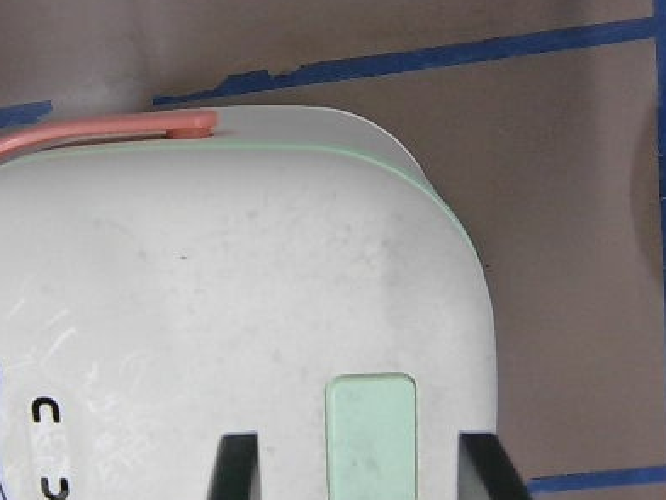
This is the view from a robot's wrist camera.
What's the depth of point (118, 73) in this frame in millimeters? The camera is 379 mm from point (118, 73).
Guess how far the button at (372, 439) is from the lens. (Unit: millimeters) 228 mm or so.
Tell me the depth offset from point (366, 296) to point (447, 153). (Unit: millimeters) It's 170 mm deeper.
between point (648, 0) and point (469, 281) which is further from camera Point (648, 0).
How far away does point (2, 436) sit from the point where this was shot in millimeters? Depth: 231 mm.
distance from camera to point (114, 128) in millimeters? The depth is 246 mm.
dist the button at (372, 439) to point (366, 296) in millimeters? Around 42 mm, point to point.
